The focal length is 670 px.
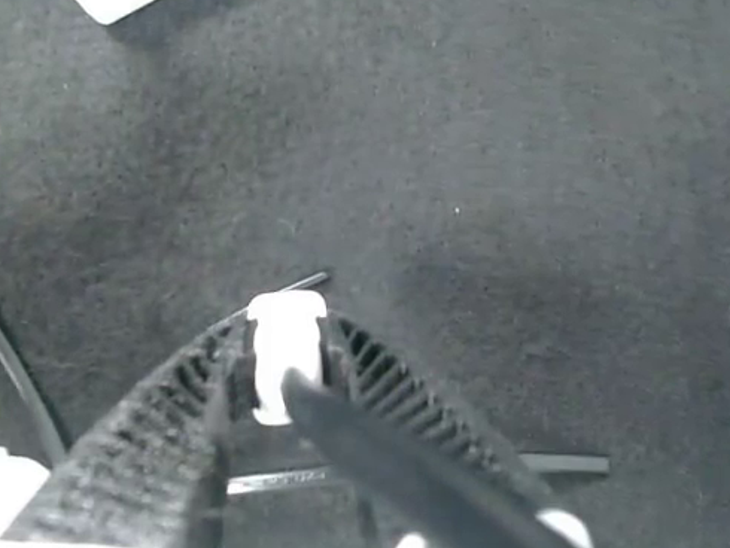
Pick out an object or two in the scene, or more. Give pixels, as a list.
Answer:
- small white plug (285, 337)

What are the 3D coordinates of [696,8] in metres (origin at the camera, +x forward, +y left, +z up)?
(0.188, -0.091, 0.073)

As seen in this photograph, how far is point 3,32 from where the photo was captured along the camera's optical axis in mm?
191

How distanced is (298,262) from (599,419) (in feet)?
0.287

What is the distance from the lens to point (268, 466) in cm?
17.8

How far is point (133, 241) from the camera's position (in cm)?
18.4

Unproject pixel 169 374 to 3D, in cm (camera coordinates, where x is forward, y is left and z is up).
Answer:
(11.6, 3.4, -1.7)

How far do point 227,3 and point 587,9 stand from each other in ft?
0.334

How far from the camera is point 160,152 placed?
0.613 ft

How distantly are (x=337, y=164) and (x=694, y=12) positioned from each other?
0.351ft

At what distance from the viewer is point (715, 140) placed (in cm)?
18.5

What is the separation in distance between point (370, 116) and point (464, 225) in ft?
0.131

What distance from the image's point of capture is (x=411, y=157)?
0.609ft

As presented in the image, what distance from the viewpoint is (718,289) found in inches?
7.11

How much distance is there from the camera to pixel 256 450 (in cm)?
17.8
